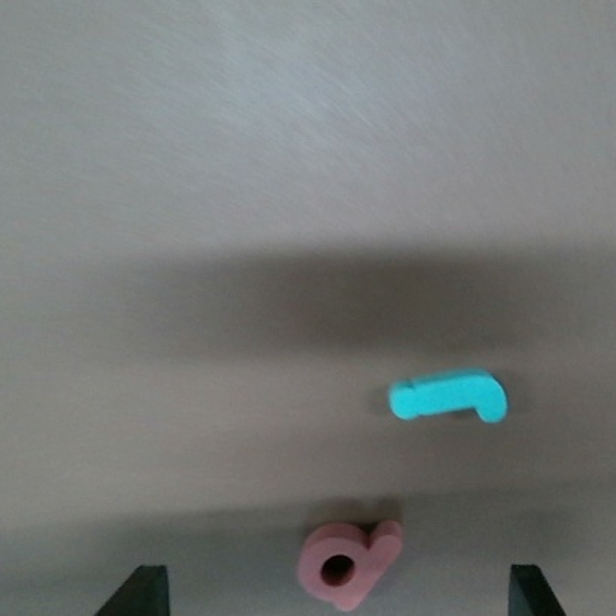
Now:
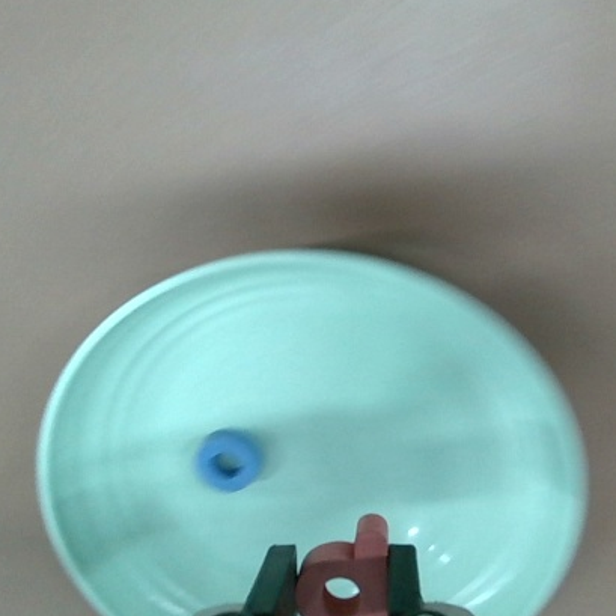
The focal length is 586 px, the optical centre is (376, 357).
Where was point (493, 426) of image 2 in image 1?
out of view
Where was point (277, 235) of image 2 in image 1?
out of view
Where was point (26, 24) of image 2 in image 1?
out of view
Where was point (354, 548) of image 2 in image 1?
moved
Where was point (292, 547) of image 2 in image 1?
on the gripper
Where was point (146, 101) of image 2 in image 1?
out of view
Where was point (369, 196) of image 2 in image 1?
out of view
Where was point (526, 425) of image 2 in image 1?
out of view
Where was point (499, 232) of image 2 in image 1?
out of view
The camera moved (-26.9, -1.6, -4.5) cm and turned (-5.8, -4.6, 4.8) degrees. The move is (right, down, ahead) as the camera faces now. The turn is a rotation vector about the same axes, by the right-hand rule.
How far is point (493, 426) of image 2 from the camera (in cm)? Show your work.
In image 1: out of view, so can't triangulate
Depth ≈ 21.8 cm
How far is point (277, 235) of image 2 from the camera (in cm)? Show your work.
In image 1: out of view, so can't triangulate
Depth ≈ 20.2 cm
